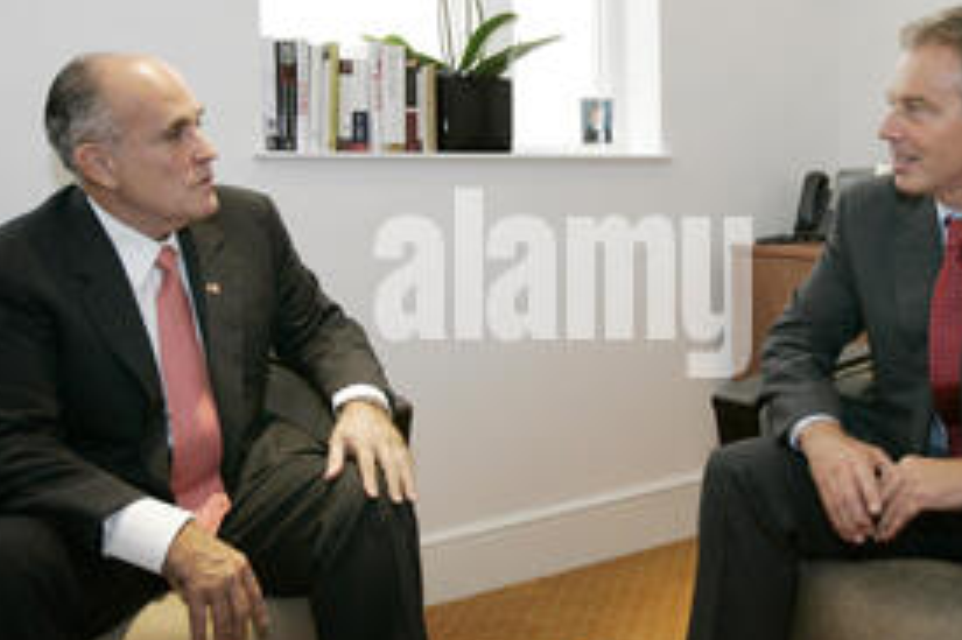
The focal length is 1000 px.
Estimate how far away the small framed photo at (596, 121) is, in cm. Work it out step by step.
Edges: (596, 96), (596, 146)
True size ≈ 14.9 cm
Size in the image = 146 − 96 = 50 px
Distance from the camera = focal length × true size ÷ size in the image = 1000 × 14.9 ÷ 50 = 298.0 cm
